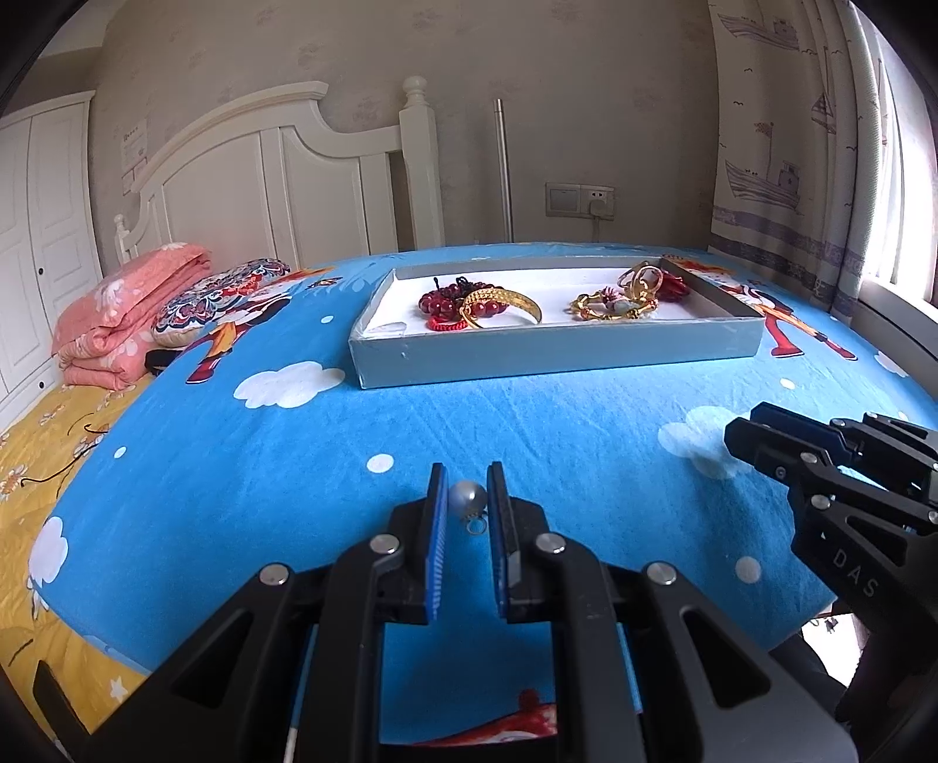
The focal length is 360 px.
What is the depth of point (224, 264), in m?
0.979
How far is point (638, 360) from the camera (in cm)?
21.2
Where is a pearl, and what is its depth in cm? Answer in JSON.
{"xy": [467, 496], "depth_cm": 11.6}
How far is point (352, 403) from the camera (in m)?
0.205
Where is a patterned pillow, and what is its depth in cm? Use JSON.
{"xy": [177, 324], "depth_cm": 55.2}
